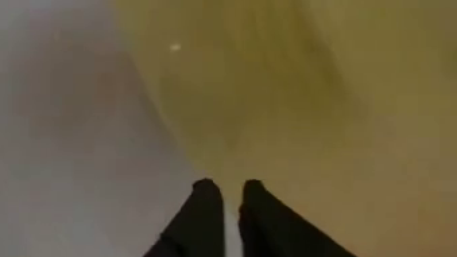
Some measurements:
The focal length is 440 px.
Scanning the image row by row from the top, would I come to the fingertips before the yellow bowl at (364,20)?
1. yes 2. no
2.
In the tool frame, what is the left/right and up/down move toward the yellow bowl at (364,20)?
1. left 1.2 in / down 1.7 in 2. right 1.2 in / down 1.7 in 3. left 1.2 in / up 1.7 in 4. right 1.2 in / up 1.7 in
4.
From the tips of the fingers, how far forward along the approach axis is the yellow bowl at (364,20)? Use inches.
0.3 in
